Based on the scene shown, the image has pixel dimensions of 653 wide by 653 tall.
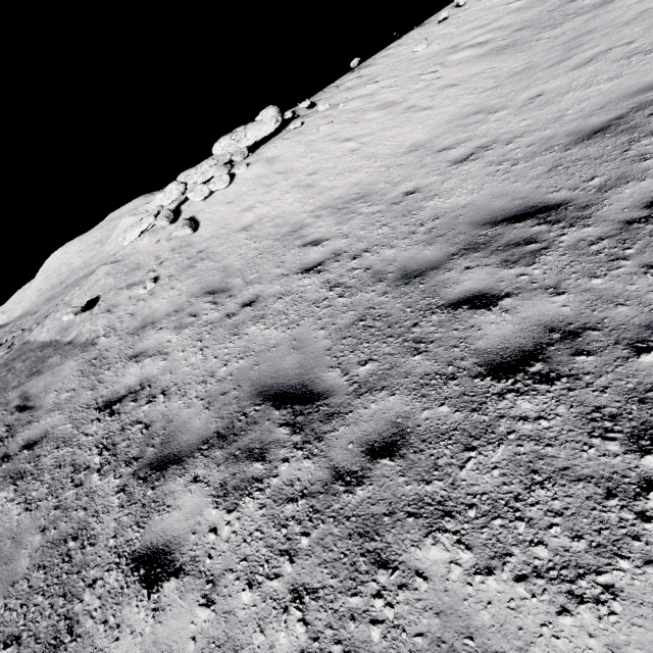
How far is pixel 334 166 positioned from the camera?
32.3 ft

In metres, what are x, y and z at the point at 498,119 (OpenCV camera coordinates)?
(4.08, -4.90, 7.75)

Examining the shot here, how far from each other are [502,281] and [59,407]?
7373mm

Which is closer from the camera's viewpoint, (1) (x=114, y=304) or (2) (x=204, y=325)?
(2) (x=204, y=325)

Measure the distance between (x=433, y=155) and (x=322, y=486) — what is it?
7936 mm

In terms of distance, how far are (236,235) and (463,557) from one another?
896cm

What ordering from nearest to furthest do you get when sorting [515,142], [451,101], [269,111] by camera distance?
[515,142] → [451,101] → [269,111]

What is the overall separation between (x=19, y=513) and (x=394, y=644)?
497 centimetres

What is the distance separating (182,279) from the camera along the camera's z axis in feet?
27.3

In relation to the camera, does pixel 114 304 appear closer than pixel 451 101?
Yes

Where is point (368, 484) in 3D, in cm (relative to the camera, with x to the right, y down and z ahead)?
(34, 126, 261)

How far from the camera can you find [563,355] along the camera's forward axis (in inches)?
108

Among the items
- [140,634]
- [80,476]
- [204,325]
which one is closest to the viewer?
[140,634]

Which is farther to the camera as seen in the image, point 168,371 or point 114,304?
point 114,304

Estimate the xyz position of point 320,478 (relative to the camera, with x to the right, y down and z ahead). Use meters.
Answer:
(-0.05, 1.32, 2.83)

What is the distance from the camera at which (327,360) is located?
4062 millimetres

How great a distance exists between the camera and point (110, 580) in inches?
118

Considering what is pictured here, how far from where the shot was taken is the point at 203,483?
3379mm

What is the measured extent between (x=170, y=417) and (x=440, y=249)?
4644 mm

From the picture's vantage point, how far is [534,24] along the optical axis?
11.5 metres

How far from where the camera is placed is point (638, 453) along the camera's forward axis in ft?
6.62

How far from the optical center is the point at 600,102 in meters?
6.20

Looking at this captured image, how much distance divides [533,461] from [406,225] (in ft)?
15.5
